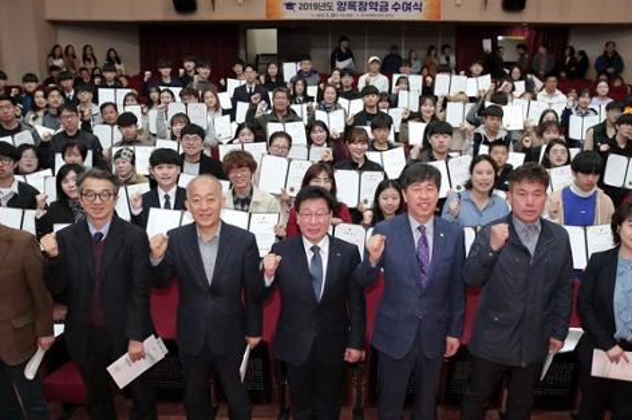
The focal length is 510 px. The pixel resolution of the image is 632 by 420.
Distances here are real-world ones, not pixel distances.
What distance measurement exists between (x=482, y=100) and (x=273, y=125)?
10.5 ft

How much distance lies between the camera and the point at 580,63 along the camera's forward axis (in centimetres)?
1264

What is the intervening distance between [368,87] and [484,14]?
24.7 ft

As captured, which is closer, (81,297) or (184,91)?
(81,297)

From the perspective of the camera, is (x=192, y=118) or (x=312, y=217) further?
(x=192, y=118)

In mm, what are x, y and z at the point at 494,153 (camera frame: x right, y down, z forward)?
(1642, -521, 4659)

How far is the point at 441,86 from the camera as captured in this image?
8642mm

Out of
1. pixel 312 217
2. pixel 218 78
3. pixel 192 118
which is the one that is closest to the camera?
pixel 312 217

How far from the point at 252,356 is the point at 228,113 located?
5.10m

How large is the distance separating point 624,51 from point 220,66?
10.8m

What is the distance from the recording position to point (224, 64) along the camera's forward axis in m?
14.9

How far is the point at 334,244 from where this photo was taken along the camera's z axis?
2.62 metres

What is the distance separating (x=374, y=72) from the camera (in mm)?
8818

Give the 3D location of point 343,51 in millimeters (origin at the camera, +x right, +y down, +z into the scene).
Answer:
(693, -3924, 12873)

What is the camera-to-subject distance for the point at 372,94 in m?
6.32

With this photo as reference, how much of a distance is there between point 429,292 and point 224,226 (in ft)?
3.59

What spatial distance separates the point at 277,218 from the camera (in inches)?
143

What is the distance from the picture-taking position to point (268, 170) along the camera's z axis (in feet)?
14.6

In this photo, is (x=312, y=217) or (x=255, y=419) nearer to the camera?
(x=312, y=217)

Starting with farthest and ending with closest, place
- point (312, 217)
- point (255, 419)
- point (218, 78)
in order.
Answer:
point (218, 78)
point (255, 419)
point (312, 217)

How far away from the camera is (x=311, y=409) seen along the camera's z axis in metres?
2.84

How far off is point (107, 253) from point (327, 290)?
3.74 ft

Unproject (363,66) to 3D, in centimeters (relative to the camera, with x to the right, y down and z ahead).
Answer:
(138, -414, 1493)
